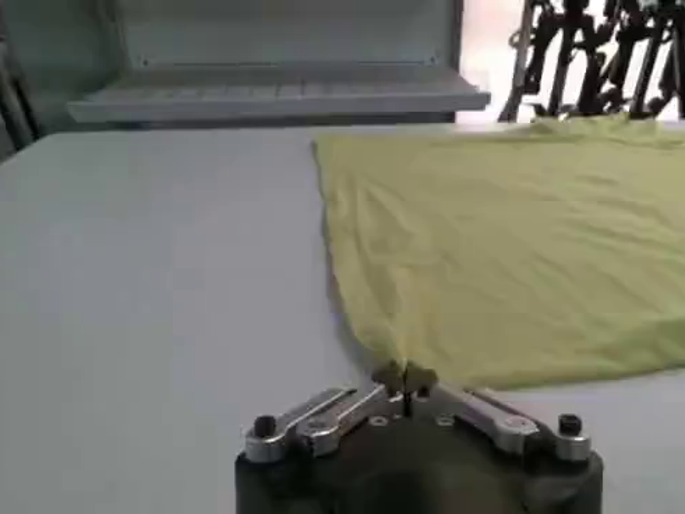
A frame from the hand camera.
Query: The spot at pixel [599, 331] or the shirt at pixel [555, 238]: which one is nearer the camera? Reply in plain English.
Result: The spot at pixel [599, 331] is nearer.
Query: Does the gap between the lens and the spot at pixel [137, 245] exceed 30 inches?
Result: No
Query: distance the spot at pixel [31, 327] and the shirt at pixel [555, 238]
Reply in plain English.
Result: Straight line: 13.9 inches.
Query: So how far away from us is the spot at pixel [196, 370] in this picture? Reply in plain English.
Result: Roughly 9.4 inches from the viewpoint.
Query: From the camera, how far is the spot at pixel [461, 292]? Reply in plain English.
Result: Around 11.3 inches.
Query: Give the depth of the spot at pixel [31, 327] relative to the camera. Reply in plain English.
Result: Estimated at 10.8 inches.
Query: Let me know the depth of the spot at pixel [655, 284]. Reply in plain English.
Result: About 11.4 inches.
Query: Depth reading at the spot at pixel [179, 64]? Reply in plain English.
Result: That's 50.3 inches.
